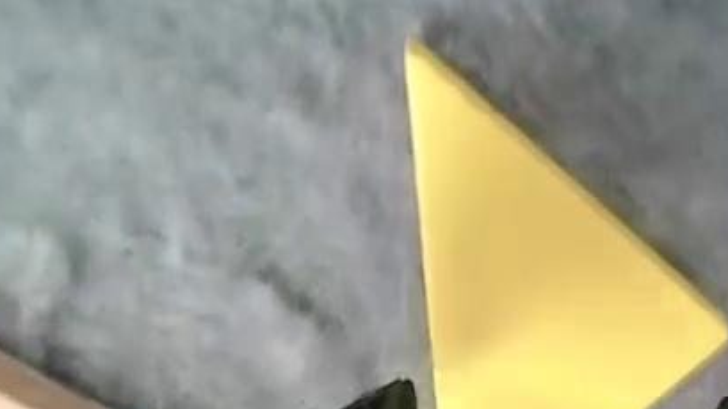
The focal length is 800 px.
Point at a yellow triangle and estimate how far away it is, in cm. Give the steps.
Pixel: (565, 326)
Opposite edges: (428, 303), (683, 280)
Size in pixels = √((683 − 428)² + (303 − 280)²) = 256 px
True size ≈ 4.2 cm
Distance = focal length × true size / size in pixels = 800 × 4.2 / 256 = 13.1 cm
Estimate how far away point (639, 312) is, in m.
0.132
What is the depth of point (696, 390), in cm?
14.5
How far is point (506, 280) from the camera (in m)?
0.132
